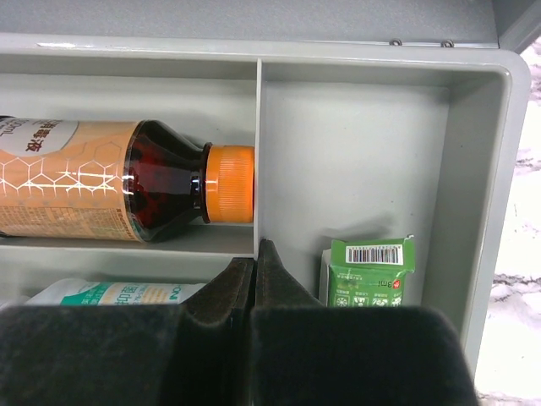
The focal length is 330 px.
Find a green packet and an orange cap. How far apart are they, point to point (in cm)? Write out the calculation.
Green packet: at (363, 272), depth ~ 13.4 cm
Orange cap: at (230, 164), depth ~ 11.2 cm
Difference across the image ~ 6.5 cm
Depth difference = 13.4 - 11.2 = 2.2 cm
Straight-line distance = sqrt(difference across the image**2 + depth difference**2) = sqrt(6.5**2 + 2.2**2) = 6.9 cm
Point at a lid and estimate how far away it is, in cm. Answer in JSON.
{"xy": [472, 23], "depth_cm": 17.1}
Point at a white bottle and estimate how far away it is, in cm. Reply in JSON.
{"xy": [68, 292], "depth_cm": 13.4}
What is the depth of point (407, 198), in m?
0.150
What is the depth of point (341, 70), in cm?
11.9
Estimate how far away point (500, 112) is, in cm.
11.2
